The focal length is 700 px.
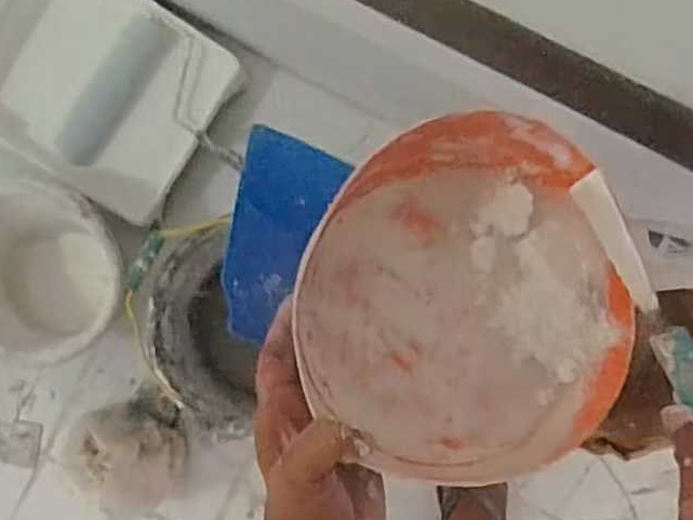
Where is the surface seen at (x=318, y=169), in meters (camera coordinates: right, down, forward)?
(-0.018, -0.055, 0.448)

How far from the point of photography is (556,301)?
17.35 inches

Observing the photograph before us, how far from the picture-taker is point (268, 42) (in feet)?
3.544

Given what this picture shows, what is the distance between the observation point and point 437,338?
449 mm

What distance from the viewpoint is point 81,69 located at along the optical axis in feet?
3.402

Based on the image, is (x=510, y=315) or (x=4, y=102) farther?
(x=4, y=102)

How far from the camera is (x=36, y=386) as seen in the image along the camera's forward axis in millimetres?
1048

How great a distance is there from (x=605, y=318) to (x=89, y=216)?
0.689 metres

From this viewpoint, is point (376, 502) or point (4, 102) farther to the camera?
point (4, 102)

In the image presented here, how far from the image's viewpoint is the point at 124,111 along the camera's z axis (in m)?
0.999

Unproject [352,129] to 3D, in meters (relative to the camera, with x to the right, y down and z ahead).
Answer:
(0.008, -0.189, 1.072)

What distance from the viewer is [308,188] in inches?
17.52

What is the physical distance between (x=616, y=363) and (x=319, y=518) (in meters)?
0.208

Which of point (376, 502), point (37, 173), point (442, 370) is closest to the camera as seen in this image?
point (376, 502)

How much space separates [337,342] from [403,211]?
96 millimetres

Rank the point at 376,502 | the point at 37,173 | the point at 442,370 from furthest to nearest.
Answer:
the point at 37,173, the point at 442,370, the point at 376,502

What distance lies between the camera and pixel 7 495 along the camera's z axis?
105.4 cm

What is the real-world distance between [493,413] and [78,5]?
2.885 feet

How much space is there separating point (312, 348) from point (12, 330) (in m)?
0.740

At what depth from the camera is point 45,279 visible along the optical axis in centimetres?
101.1

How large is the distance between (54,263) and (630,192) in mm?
773

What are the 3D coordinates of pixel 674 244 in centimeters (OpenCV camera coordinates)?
(25.3, -1.0, 56.7)

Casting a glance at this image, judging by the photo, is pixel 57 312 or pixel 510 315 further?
pixel 57 312
